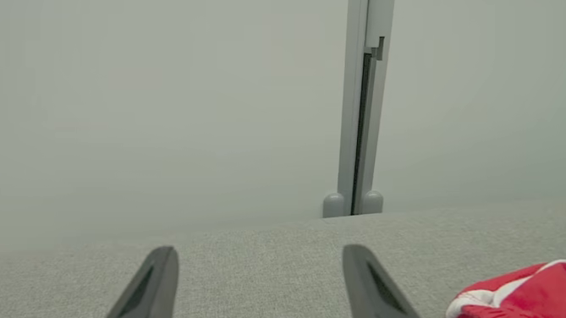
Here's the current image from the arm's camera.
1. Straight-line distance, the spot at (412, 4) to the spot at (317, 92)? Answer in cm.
It comes to 19 centimetres.
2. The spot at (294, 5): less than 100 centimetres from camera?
Yes
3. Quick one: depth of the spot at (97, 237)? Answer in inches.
Around 29 inches.
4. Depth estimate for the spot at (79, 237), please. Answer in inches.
That's 28 inches.
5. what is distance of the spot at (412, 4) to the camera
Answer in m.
The spot at (412, 4) sits about 0.67 metres away.
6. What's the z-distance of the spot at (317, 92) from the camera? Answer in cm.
70 centimetres, roughly.
